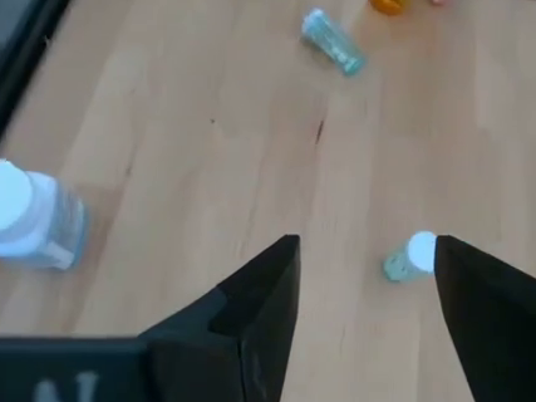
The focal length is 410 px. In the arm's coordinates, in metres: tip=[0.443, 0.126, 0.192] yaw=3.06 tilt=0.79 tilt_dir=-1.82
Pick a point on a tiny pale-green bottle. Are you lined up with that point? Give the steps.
Tiny pale-green bottle: pixel (409, 258)
Going straight down, the gripper lands at: (295, 323)
Offset right in the image ≈ 0.066 m
Offset up in the image ≈ 0.036 m
Image right, in the arm's axes = (cos(yaw), sin(yaw)) = (cos(3.06), sin(3.06)) = (-0.997, 0.082)
Image up, in the arm's axes = (-sin(yaw), cos(yaw)) = (-0.082, -0.997)
Move = offset right × image right + offset up × image up = 0.066 × (-0.997, 0.082) + 0.036 × (-0.082, -0.997) = (-0.069, -0.030) m
Goal = tip + move = (0.443, 0.126) + (-0.069, -0.030) = (0.374, 0.096) m
Distance to move = √((-0.069)² + (-0.030)²) = 0.075 m
Lined up (within 0.02 m)? 0.075 ≥ 0.02, so no
